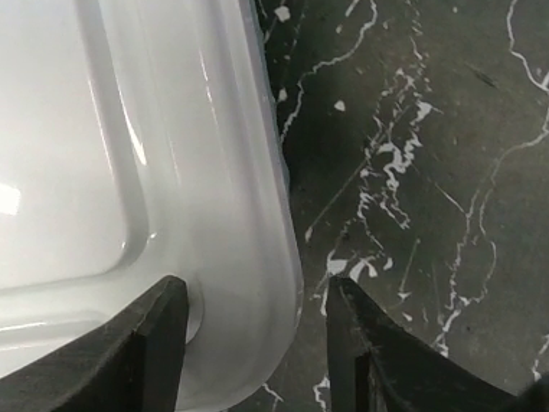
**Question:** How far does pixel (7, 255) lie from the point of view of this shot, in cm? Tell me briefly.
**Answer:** 16.1 cm, roughly.

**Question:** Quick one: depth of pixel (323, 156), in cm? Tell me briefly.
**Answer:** Its depth is about 28.8 cm.

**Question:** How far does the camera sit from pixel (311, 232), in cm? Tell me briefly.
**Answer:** 29.4 cm, roughly.

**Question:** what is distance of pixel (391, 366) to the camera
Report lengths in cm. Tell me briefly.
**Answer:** Approximately 8.7 cm.

